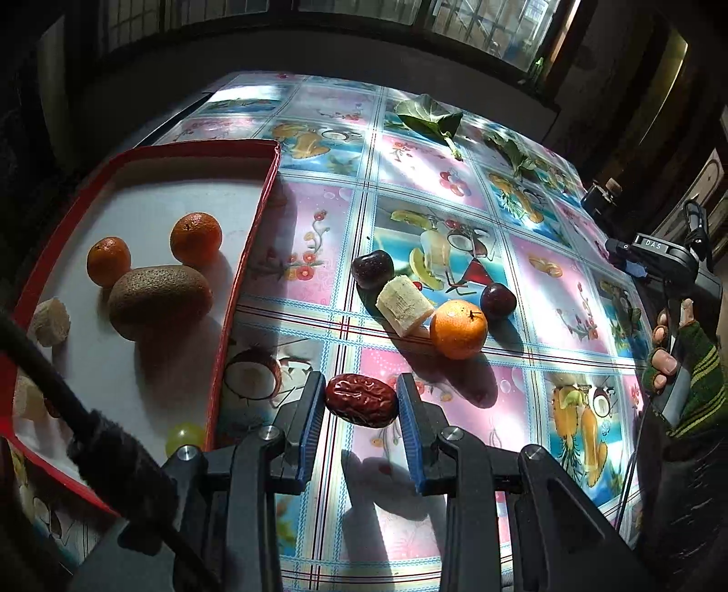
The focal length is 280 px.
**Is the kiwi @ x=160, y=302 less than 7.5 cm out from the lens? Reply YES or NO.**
NO

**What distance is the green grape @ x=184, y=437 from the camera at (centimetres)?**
9.9 cm

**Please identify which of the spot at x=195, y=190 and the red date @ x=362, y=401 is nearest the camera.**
the red date @ x=362, y=401

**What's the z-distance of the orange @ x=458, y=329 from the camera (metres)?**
0.149 m

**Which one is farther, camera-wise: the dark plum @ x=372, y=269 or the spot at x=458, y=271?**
the spot at x=458, y=271

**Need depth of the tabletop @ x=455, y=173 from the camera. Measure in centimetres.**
29.6 cm

